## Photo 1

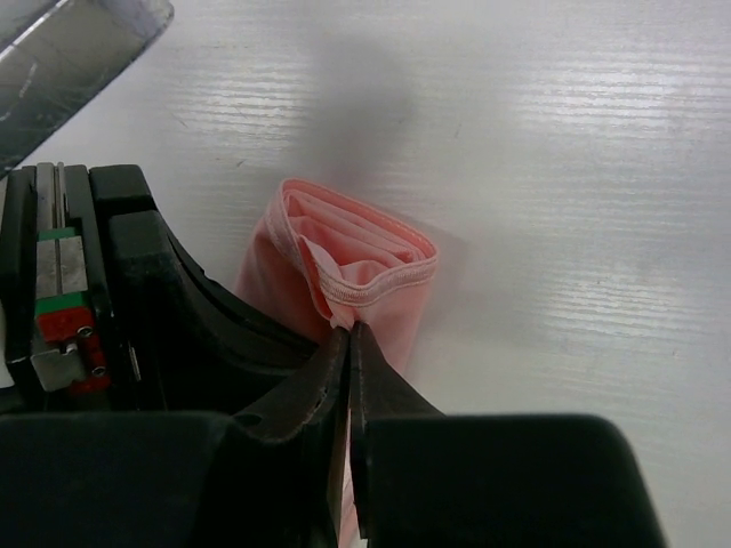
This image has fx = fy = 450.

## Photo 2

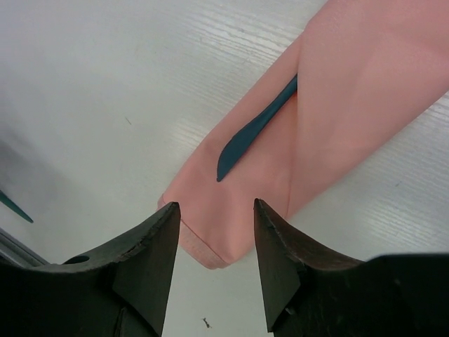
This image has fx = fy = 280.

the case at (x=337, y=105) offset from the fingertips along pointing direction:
5.4 centimeters
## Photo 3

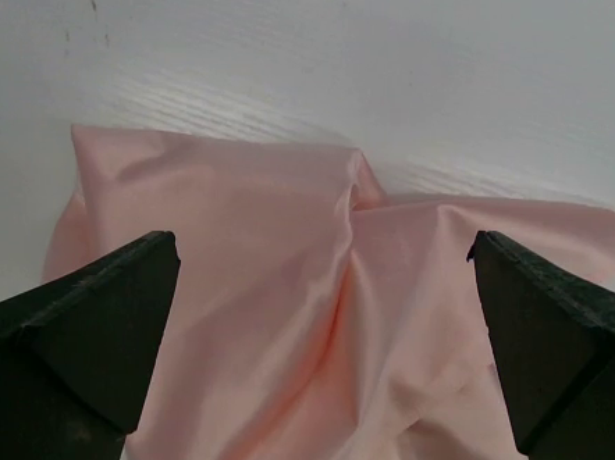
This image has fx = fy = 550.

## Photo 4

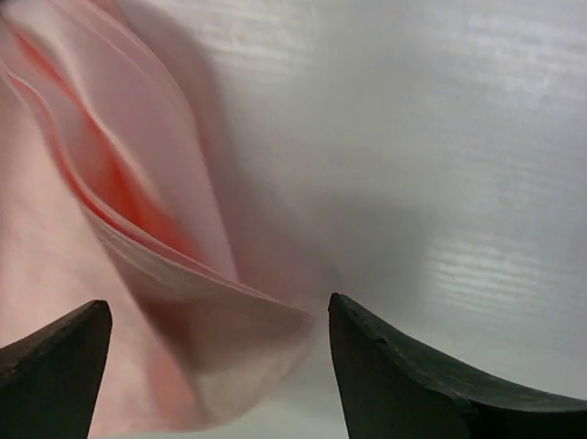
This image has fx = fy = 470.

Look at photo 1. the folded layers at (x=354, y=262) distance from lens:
15.7 centimeters
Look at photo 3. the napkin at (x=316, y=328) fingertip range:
12.9 centimeters
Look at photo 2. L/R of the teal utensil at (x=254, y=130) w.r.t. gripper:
right
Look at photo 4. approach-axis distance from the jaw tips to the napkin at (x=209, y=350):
1.1 centimeters
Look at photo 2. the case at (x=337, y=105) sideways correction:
right 7.2 centimeters
